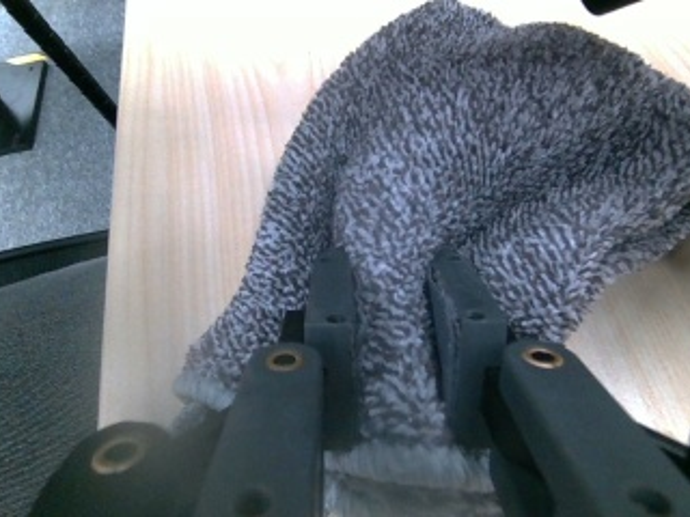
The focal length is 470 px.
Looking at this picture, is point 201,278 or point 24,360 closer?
point 201,278

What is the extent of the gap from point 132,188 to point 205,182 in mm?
29

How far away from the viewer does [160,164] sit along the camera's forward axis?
18.3cm

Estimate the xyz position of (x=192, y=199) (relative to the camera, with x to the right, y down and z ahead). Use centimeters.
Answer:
(-5.6, -2.2, 17.3)

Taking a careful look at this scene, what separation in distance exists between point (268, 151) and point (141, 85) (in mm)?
75

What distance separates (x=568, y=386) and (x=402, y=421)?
0.028 metres

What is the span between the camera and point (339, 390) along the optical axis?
7.3 cm

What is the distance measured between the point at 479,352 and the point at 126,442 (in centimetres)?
5.1

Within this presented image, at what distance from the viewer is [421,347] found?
0.083 m

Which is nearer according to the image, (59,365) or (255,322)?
(255,322)

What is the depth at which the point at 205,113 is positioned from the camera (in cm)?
19.2

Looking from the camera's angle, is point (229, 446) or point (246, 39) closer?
point (229, 446)

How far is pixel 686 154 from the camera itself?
0.090m

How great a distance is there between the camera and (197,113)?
7.60 inches

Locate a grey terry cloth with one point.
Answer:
(492, 162)

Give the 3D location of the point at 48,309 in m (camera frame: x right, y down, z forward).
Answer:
(-0.148, 0.025, 0.233)

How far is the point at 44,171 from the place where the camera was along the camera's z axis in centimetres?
110.8

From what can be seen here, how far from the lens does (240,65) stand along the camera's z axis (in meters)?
0.203
